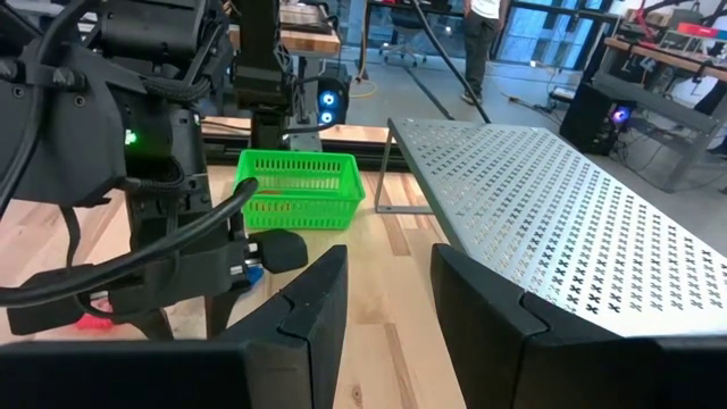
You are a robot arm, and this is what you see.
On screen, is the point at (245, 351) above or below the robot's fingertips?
The point at (245, 351) appears below the robot's fingertips in the image.
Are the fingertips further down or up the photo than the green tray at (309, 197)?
In the photo, the fingertips appear further down.
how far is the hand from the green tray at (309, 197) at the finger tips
Right now, the green tray at (309, 197) is 33.0 cm from the gripper tips.
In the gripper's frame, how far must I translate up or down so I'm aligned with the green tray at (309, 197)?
The up/down offset of the green tray at (309, 197) from the tool axis, in the gripper's own frame, is 8.8 cm down.
